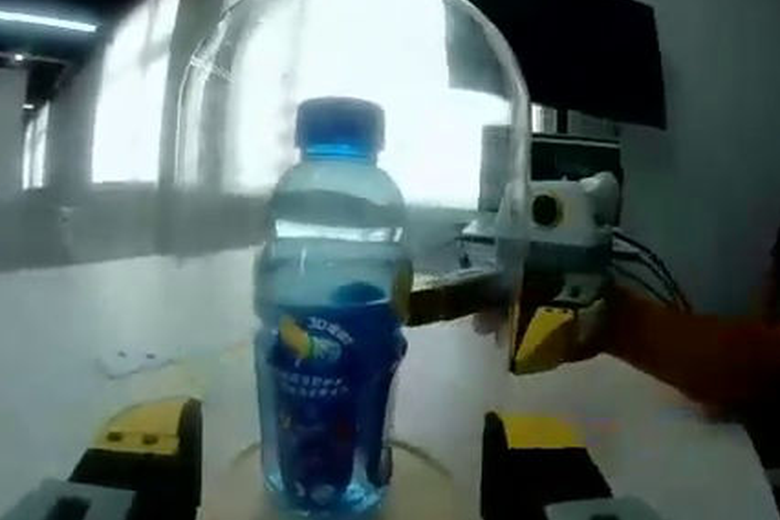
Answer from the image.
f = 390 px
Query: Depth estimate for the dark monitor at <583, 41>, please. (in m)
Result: 0.770 m.
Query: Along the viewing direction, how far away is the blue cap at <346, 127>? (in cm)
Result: 14.8 cm.
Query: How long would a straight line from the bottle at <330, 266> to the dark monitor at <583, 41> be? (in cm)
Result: 103.5 cm.
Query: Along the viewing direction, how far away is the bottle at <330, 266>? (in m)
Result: 0.142 m.
